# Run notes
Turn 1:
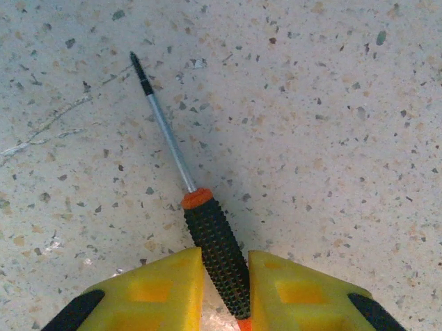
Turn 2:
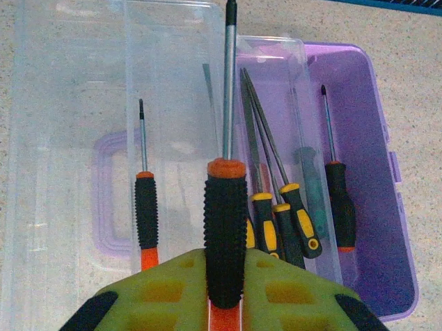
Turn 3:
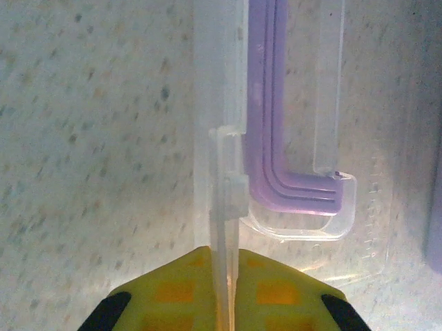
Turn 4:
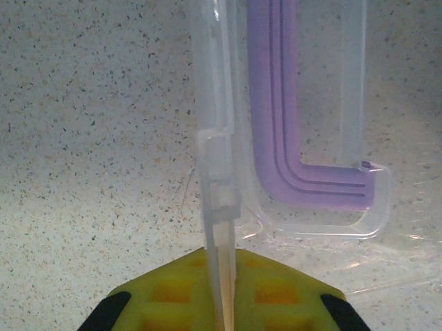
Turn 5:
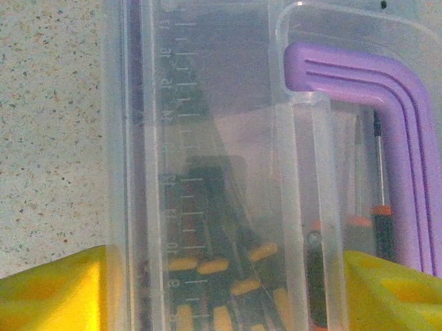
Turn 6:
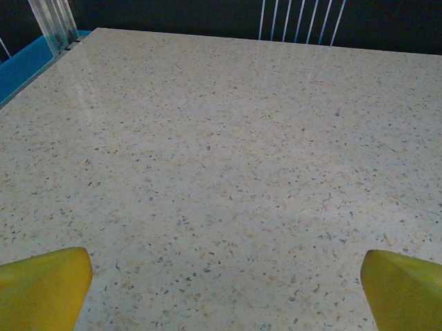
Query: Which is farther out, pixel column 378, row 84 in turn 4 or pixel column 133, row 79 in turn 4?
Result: Pixel column 133, row 79 in turn 4
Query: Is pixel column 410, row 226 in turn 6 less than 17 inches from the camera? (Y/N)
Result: Y
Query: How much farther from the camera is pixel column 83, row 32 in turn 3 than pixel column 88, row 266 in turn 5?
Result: 1.0 inches
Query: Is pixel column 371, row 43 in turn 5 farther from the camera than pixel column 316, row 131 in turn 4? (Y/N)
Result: Y
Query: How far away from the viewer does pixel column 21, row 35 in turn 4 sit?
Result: Approx. 8.2 inches
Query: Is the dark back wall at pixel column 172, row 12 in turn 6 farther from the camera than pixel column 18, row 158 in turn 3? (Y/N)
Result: Y
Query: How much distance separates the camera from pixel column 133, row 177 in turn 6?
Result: Approx. 8.6 inches
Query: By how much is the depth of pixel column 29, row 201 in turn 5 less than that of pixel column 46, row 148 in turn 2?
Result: 2.9 inches
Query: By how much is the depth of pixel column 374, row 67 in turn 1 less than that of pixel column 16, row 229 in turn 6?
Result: 3.3 inches
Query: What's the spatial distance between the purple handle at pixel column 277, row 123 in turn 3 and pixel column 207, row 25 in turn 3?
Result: Approx. 2.2 inches
